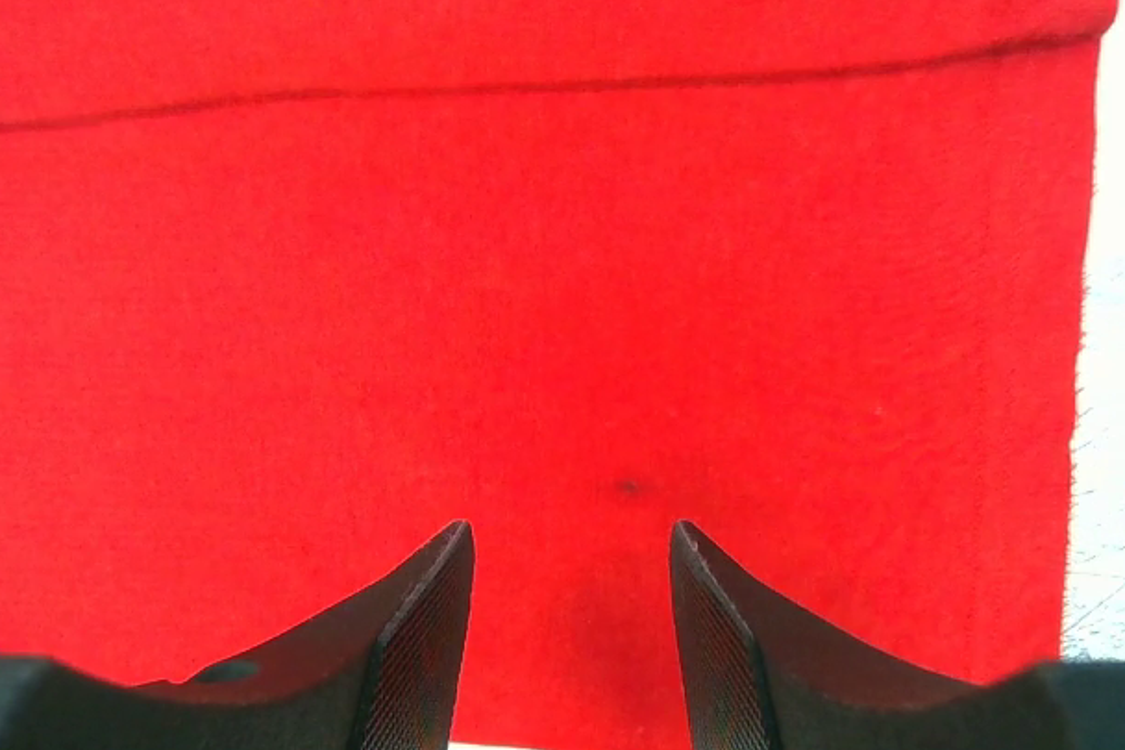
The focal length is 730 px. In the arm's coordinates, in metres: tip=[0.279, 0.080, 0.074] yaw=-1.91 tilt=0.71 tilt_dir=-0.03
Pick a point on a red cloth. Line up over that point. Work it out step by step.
Red cloth: pixel (568, 271)
Going straight down, the gripper lands at: (628, 469)
Error right in the image ≈ -0.017 m
Error up in the image ≈ 0.055 m
Image right, in the arm's axes = (cos(yaw), sin(yaw)) = (cos(-1.91), sin(-1.91)) = (-0.333, -0.943)
Image up, in the arm's axes = (-sin(yaw), cos(yaw)) = (0.943, -0.333)
Move = error right × image right + error up × image up = -0.017 × (-0.333, -0.943) + 0.055 × (0.943, -0.333) = (0.058, -0.002) m
Target = tip + move = (0.279, 0.080) + (0.058, -0.002) = (0.337, 0.078) m
Distance to move = √(0.058² + (-0.002)²) = 0.058 m
Lined up already (within 0.02 m)? 0.058 ≥ 0.02, so no
